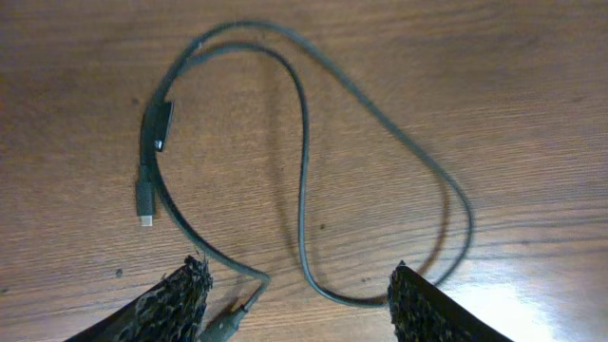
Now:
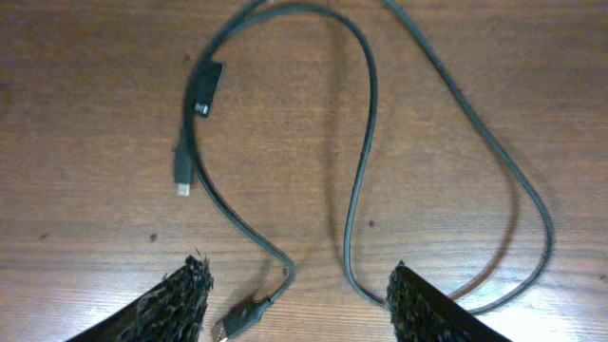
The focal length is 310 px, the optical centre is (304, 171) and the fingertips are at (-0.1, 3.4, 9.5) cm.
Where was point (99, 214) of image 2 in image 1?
[61, 259]
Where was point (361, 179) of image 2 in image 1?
[305, 188]
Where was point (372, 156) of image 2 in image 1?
[314, 165]
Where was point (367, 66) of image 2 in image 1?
[296, 90]
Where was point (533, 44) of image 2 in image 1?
[430, 56]
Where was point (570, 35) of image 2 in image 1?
[457, 47]
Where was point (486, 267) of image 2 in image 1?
[431, 251]
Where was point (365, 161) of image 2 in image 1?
[305, 171]
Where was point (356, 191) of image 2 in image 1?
[302, 200]
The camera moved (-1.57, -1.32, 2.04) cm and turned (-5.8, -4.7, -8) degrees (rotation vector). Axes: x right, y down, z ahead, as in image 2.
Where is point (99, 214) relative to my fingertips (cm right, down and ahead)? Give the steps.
Match in image 1: (61, 259)
Lens distortion: small
Corrected for the turn = (61, 259) rotated by (5.8, 4.7, 8) degrees = (96, 192)
Shift in y = 192 - 214 = -22 px
Pixels from centre = 192 - 171 = 21 px
Depth = (focal length * move down - pixels from centre * move ahead) / shift = (310 * (-1.32) - 21 * 2.04) / (-22) = (-409.2 - 42.84) / (-22) = -452.04 / (-22) = 20.5 cm
Right of the camera ~ -13.8 cm
Down from the camera ~ 2.9 cm
From the fingertips = (right, down, depth) - fingertips = (-13.8, 2.9, 20.5) - (-0.1, 3.4, 9.5) = (-13.7, -0.5, 11.0) cm
Between the fingers? no
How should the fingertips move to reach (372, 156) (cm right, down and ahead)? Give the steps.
Match in image 1: (314, 165)
Lens distortion: small
Corrected for the turn = (314, 165) rotated by (5.8, 4.7, 8) degrees = (343, 137)
Shift in x = 343 - 372 = -29 px
Pixels from centre = 343 - 304 = 39 px
Depth = (focal length * move right - pixels from centre * move ahead) / shift = (310 * (-1.57) - 39 * 2.04) / (-29) = (-486.7 - 79.56) / (-29) = -566.26 / (-29) = 19.5 cm
Right of the camera = (x - centre x) * depth / focal length = (372 - 304) * 19.5 / 310 = 4.3 cm
Down from the camera = (y - centre y) * depth / focal length = (156 - 171) * 19.5 / 310 = -0.9 cm
From the fingertips = (right, down, depth) - fingertips = (4.3, -0.9, 19.5) - (-0.1, 3.4, 9.5) = (4.4, -4.3, 10.0) cm
Between the fingers? no
